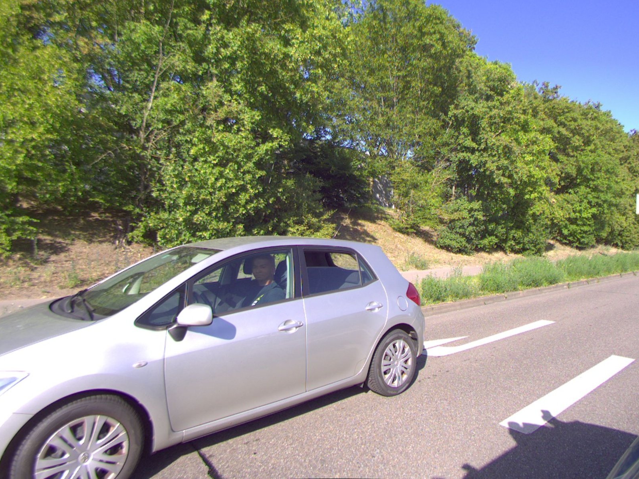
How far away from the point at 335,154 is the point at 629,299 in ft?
38.1

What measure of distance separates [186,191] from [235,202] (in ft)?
4.10

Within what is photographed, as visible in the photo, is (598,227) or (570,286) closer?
(570,286)

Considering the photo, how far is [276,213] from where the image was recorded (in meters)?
12.7

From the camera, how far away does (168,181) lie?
9.69m

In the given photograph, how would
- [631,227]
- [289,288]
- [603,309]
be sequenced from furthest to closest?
1. [631,227]
2. [603,309]
3. [289,288]

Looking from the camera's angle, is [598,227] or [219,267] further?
[598,227]

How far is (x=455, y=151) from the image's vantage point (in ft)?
59.2

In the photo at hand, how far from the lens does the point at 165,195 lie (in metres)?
9.51

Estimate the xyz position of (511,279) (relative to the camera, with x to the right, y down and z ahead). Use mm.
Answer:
(5034, 1003, 10165)

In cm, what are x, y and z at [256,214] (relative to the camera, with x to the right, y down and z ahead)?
(-182, -69, 1166)

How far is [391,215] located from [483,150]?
4.84m

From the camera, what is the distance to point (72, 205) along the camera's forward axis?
1139cm

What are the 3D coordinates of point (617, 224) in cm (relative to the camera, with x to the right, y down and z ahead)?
(2395, -116, 3079)

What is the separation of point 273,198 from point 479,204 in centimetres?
931

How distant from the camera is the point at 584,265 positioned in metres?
13.3

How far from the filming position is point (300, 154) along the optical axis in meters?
16.2

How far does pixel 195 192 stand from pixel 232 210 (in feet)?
3.57

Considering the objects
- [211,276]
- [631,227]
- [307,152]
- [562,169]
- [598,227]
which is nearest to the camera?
[211,276]

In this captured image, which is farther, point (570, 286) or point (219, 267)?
point (570, 286)

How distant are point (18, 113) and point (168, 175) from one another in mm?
2929

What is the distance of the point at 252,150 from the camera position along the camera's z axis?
10031 millimetres

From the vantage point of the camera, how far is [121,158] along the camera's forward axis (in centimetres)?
1159
